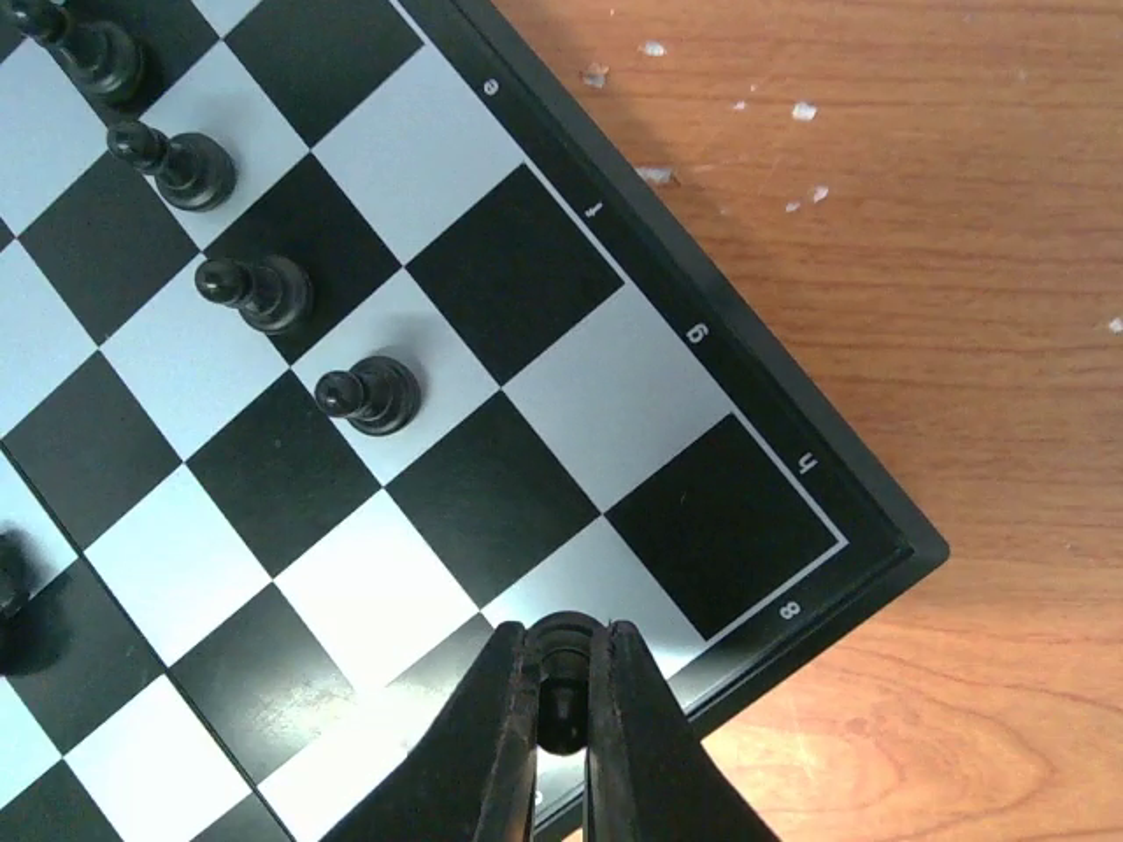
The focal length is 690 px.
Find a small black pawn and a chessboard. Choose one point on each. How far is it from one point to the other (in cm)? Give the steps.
Small black pawn: at (193, 171), depth ~ 13.4 cm
Chessboard: at (271, 583), depth ~ 14.3 cm
Offset in the image plane ~ 8.4 cm
Depth offset = 14.3 - 13.4 = 0.9 cm
Distance = sqrt(offset in the image plane**2 + depth offset**2) = sqrt(8.4**2 + 0.9**2) = 8.4 cm
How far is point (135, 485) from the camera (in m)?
0.146
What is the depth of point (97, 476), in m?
0.147
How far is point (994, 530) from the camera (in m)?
0.140
